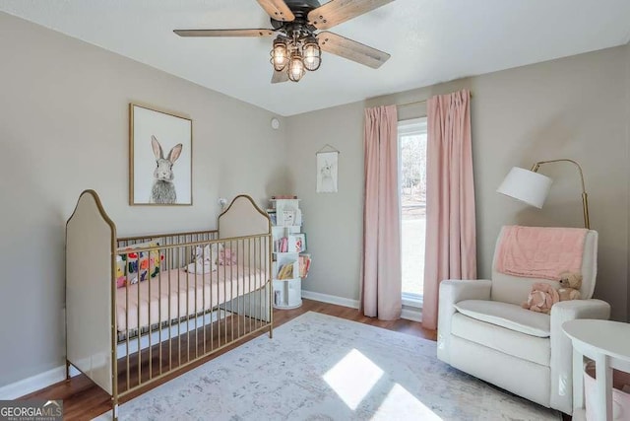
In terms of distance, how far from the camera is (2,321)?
183 centimetres

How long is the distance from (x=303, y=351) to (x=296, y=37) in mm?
2254

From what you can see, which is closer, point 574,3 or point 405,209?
point 574,3

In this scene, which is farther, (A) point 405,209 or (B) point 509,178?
(A) point 405,209

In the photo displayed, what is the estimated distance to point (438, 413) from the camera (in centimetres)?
169

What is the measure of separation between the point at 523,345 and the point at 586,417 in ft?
1.27

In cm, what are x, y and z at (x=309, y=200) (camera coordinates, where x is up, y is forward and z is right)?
(13, 388, -7)

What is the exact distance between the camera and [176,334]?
8.93 ft

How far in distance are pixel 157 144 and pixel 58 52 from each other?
850mm

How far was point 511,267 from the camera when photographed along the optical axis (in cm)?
230

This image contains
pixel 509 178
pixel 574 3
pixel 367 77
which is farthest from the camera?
pixel 367 77

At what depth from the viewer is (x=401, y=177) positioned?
10.8ft

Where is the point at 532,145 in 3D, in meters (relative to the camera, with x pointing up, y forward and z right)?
(0.56, 2.53, 1.86)

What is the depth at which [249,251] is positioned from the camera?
2787mm

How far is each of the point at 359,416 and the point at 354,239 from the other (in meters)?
2.05

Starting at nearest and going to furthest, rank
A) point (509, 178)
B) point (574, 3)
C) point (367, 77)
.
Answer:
point (574, 3)
point (509, 178)
point (367, 77)

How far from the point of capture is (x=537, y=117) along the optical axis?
8.22 feet

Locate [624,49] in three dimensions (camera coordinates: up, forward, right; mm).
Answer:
(1197, 2203, 2310)

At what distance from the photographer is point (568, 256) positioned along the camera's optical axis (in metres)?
2.06

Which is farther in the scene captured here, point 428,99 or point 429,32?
point 428,99

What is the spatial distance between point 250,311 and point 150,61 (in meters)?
2.40

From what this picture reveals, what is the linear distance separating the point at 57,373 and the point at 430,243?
10.3 feet

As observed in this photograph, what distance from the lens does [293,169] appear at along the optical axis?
4039 millimetres
